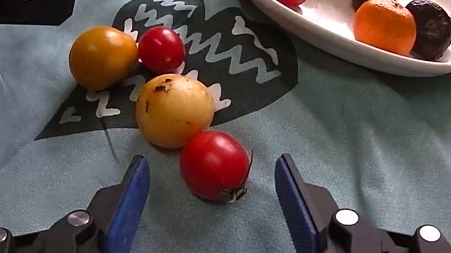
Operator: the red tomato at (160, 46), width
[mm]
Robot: Roughly 29 mm.
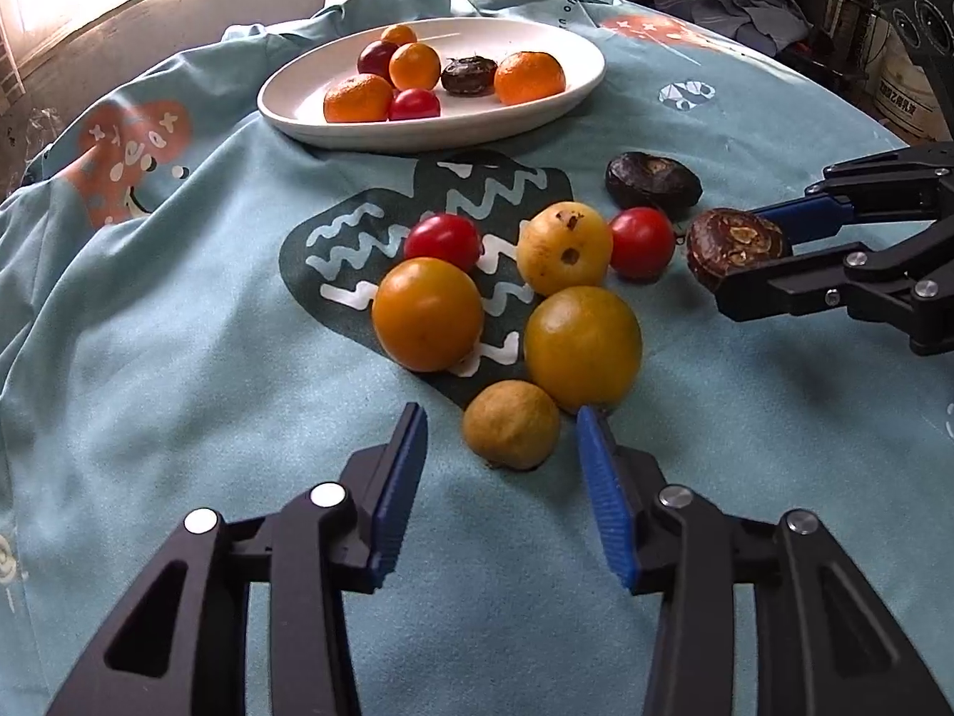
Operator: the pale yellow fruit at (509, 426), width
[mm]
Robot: Roughly 27 mm.
